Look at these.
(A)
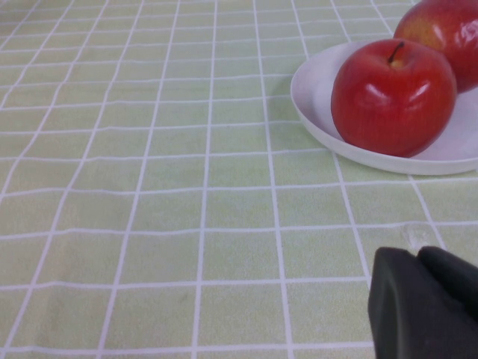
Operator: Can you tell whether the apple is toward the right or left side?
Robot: right
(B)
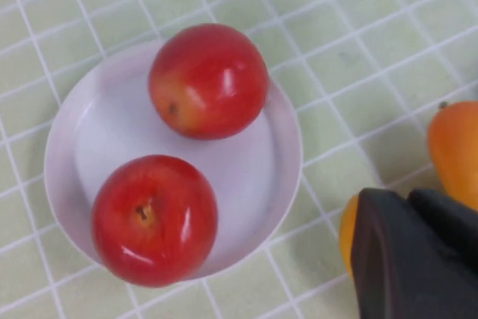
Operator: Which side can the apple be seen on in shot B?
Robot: left
